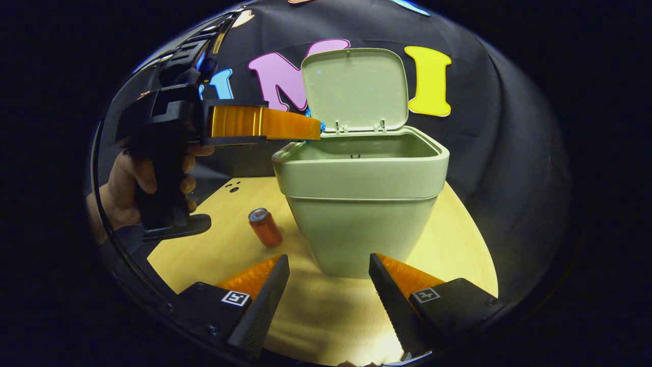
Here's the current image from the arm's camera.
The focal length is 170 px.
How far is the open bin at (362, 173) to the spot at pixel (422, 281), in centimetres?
11
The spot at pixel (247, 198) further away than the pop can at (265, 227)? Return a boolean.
true
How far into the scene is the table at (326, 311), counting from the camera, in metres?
0.23
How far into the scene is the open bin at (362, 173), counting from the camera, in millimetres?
141
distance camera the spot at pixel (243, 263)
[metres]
0.36
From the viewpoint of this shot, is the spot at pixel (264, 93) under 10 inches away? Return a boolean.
false
